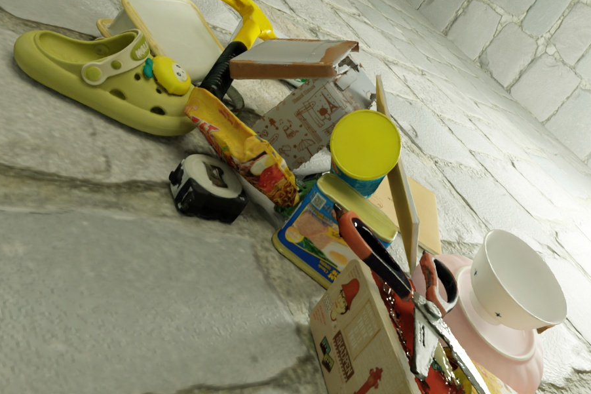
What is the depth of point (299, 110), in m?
0.69
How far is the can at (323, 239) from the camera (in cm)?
61.4
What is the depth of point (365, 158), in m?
0.66
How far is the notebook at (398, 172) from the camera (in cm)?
73.5
